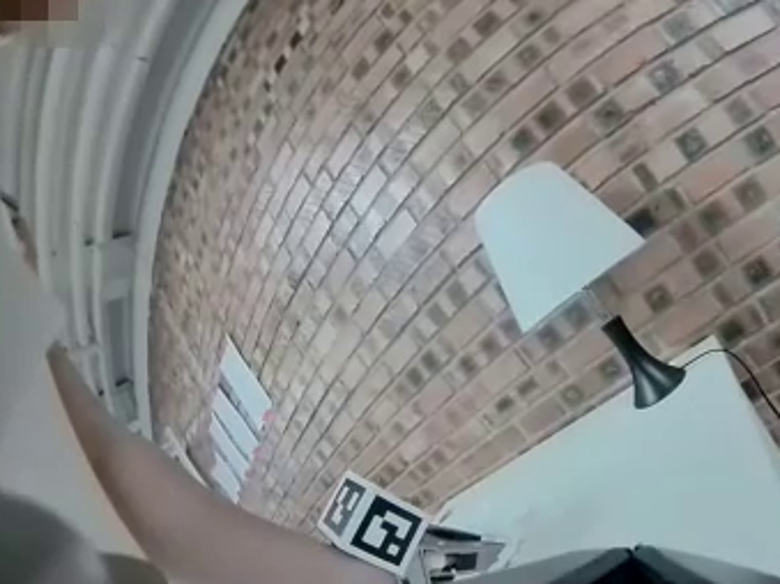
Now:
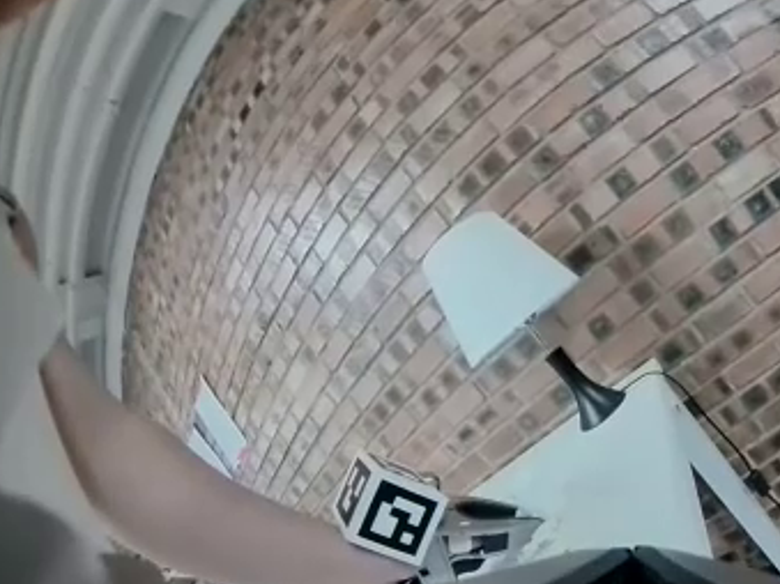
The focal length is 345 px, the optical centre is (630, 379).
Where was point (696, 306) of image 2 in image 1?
[762, 283]
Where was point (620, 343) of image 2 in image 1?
[677, 317]
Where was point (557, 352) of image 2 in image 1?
[616, 322]
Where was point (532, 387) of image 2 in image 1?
[580, 358]
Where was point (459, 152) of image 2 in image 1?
[513, 103]
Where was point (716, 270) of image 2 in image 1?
out of view
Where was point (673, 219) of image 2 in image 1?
[744, 186]
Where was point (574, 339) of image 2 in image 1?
[628, 308]
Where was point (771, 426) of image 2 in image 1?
out of view
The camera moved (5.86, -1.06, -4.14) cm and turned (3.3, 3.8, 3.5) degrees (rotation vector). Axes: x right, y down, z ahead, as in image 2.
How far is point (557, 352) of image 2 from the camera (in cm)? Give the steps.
In image 1: (616, 322)
Lens distortion: small
With the camera's turn undone = (616, 322) rotated by (-3.3, -3.8, -3.5) degrees = (590, 344)
Parallax in x = 590 − 557 = 33 px
Pixels from centre = 590 − 630 = -40 px
Depth = (focal length × move right − pixels from centre × move ahead) ÷ parallax = (345 × 5.86 − (-40) × (-4.14)) ÷ 33 = (2021.7 − 165.6) ÷ 33 = 1856.1 ÷ 33 = 56.2 cm
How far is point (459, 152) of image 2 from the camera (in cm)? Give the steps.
In image 1: (513, 103)
Lens distortion: too large to triangulate
Depth ≈ 54.5 cm
